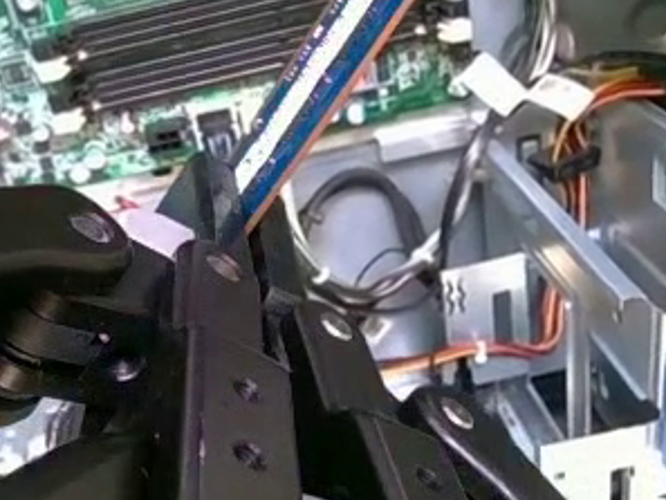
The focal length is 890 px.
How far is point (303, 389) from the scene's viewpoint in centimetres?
11.2

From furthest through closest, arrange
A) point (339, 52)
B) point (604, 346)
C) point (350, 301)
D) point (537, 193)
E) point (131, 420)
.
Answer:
point (350, 301) → point (537, 193) → point (604, 346) → point (339, 52) → point (131, 420)

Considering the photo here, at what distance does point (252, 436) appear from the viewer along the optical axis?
8.6cm

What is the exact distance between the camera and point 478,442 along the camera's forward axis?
0.117 meters

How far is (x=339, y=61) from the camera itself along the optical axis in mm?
148

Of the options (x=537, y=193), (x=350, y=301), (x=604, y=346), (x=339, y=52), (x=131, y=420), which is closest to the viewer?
(x=131, y=420)

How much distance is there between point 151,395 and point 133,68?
257 millimetres

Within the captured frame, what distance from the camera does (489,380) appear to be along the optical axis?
39.1cm

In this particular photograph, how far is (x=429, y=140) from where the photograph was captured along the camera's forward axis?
1.258 feet

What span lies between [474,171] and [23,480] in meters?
0.325

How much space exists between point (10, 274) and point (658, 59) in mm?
298

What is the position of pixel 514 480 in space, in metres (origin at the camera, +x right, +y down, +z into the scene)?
(0.022, 0.028, 0.112)

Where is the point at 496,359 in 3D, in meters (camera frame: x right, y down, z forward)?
(0.067, 0.046, 0.385)

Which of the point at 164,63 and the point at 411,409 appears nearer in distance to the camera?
the point at 411,409

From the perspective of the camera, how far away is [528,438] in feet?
1.270

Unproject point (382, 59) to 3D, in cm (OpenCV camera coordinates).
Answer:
(1.9, -7.5, 35.7)

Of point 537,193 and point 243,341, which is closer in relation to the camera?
point 243,341

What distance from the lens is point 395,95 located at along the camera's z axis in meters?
0.366

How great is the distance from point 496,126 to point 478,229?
2.86 inches

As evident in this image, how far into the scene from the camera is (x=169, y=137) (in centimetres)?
34.1

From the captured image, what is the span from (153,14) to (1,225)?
0.812 ft

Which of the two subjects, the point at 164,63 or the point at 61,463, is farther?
the point at 164,63

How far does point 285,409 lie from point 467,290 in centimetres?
27.9
